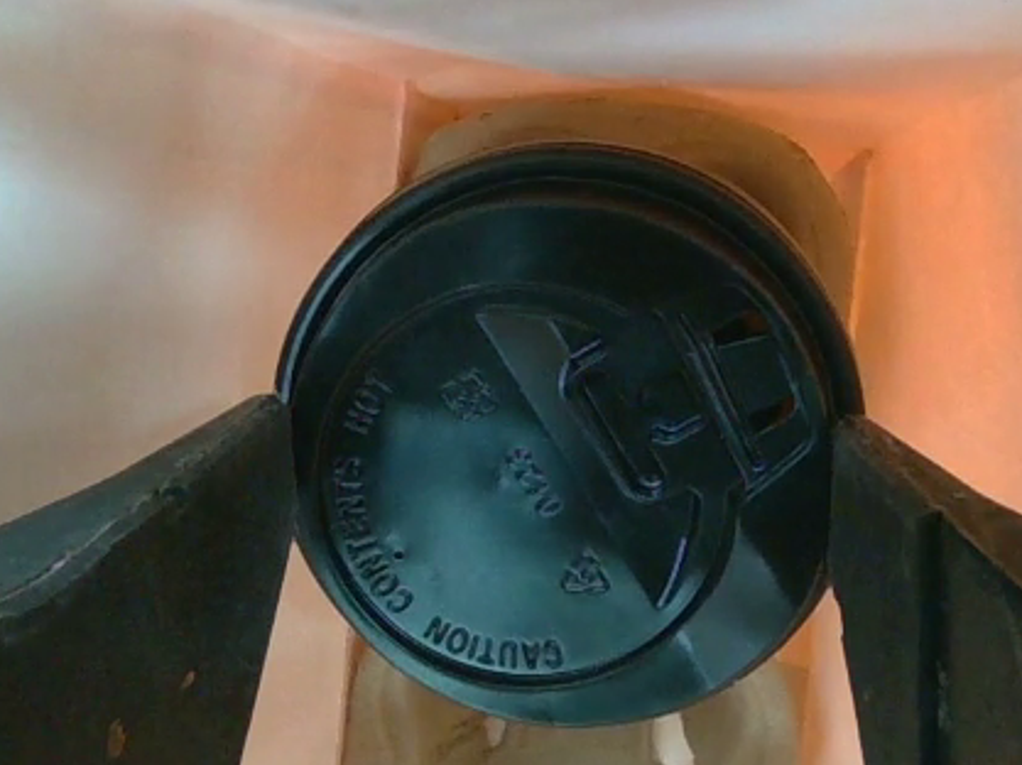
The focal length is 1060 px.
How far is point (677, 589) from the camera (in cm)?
14.3
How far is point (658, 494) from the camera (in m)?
0.14
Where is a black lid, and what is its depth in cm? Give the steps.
Position in the image: (569, 388)
Endpoints: (505, 714), (617, 151)
Apparent size = √((617 - 505)² + (714 - 151)²) = 574 px
Physical size ≈ 7.9 cm
Distance = focal length × physical size / apparent size = 1060 × 7.9 / 574 = 14.6 cm
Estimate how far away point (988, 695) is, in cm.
8.3
